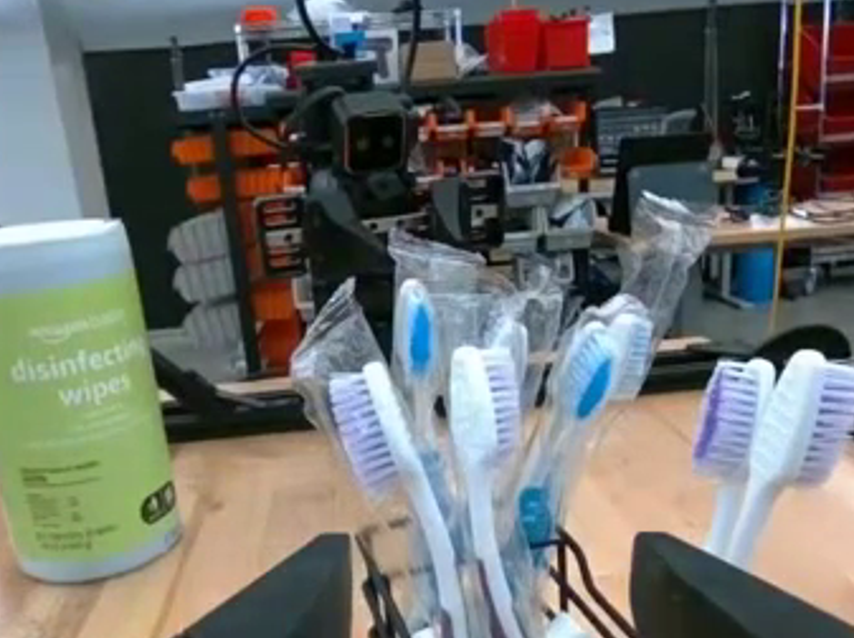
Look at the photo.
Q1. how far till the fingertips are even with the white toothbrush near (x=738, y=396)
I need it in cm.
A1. 9.8 cm

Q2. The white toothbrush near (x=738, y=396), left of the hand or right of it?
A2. right

